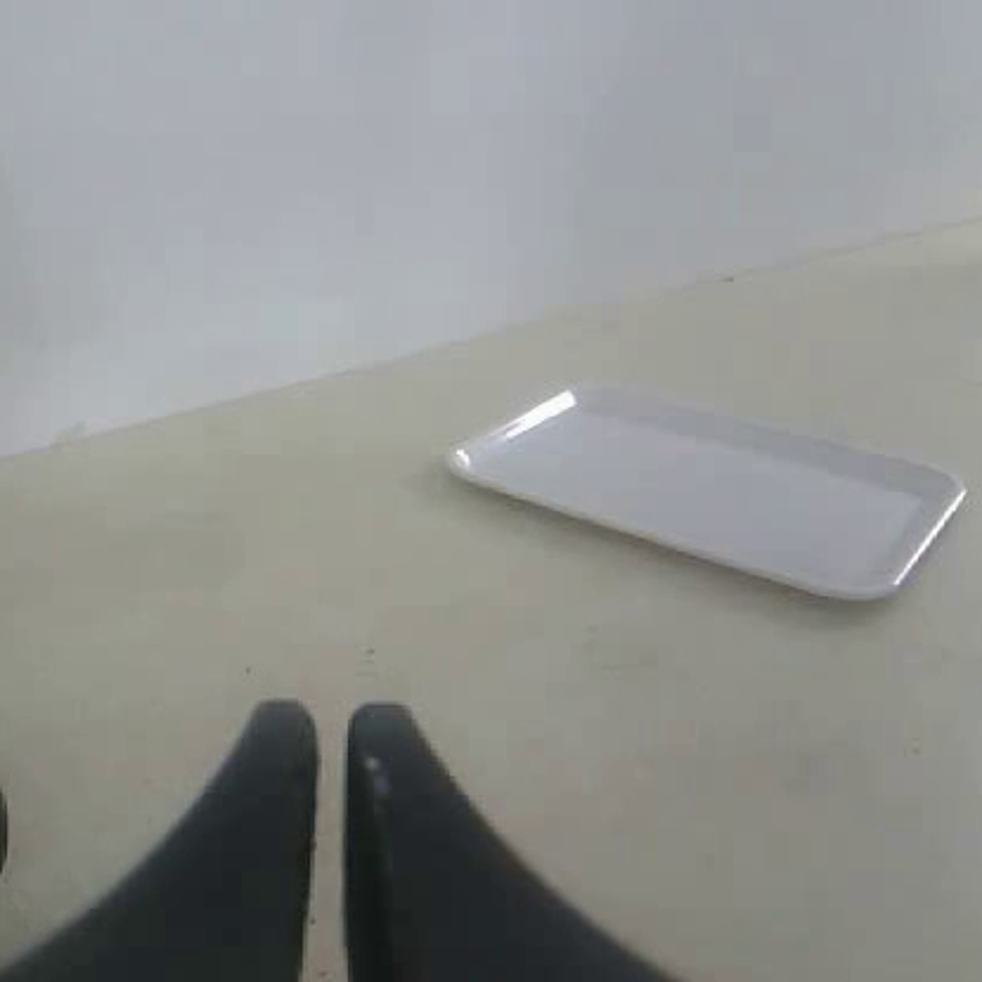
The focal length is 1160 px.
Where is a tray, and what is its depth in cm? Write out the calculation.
Pixel: (713, 486)
Edge pixels: (483, 433), (931, 545)
Span in pixels = sqrt((931 - 483)^2 + (545 - 433)^2) = 462 px
Actual span ≈ 23.5 cm
Distance from the camera = focal length * actual span / span in pixels = 1160 * 23.5 / 462 = 59.0 cm
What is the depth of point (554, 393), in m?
0.730
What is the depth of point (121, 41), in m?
0.562
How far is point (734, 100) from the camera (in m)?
0.874
